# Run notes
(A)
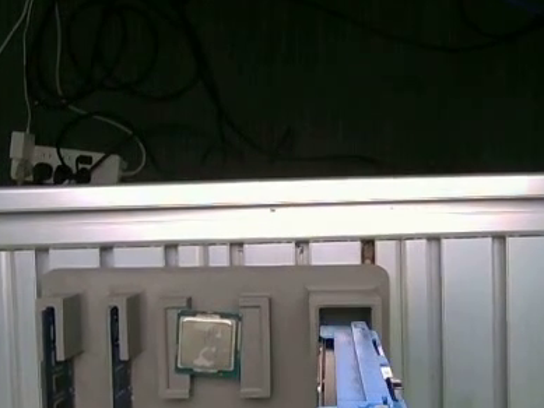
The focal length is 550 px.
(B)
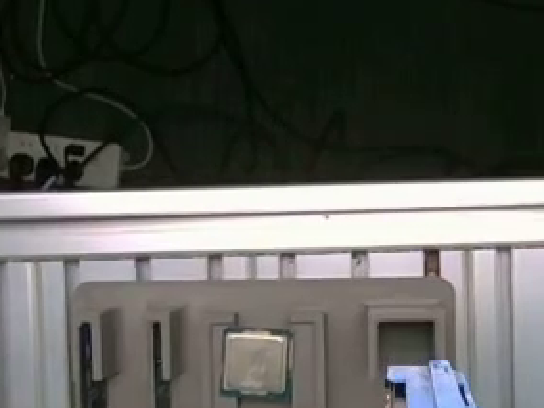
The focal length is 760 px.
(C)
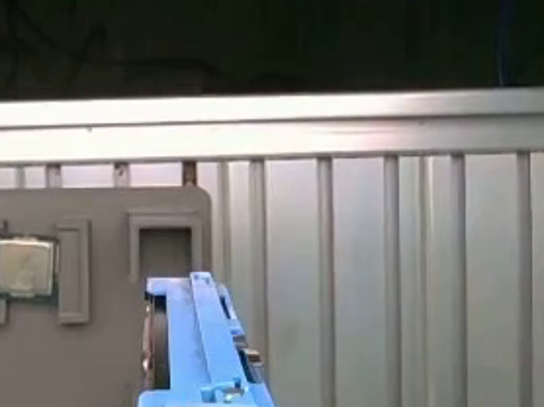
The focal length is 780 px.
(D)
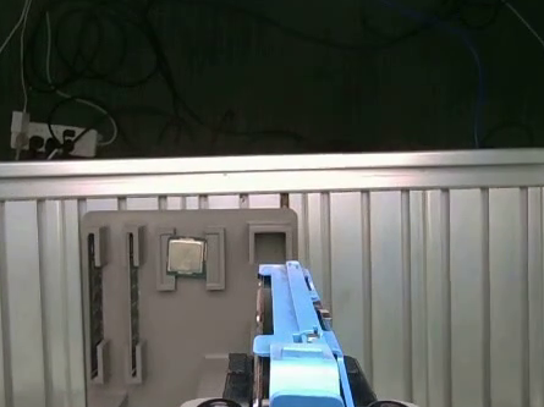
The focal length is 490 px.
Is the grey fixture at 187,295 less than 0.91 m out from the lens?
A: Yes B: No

A

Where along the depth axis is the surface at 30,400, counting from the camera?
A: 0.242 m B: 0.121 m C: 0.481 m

C

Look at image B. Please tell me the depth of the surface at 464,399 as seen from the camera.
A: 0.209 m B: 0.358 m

A

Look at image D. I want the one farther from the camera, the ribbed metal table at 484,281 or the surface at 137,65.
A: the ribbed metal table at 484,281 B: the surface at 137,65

B

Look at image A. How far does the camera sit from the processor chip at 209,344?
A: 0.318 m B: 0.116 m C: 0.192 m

A

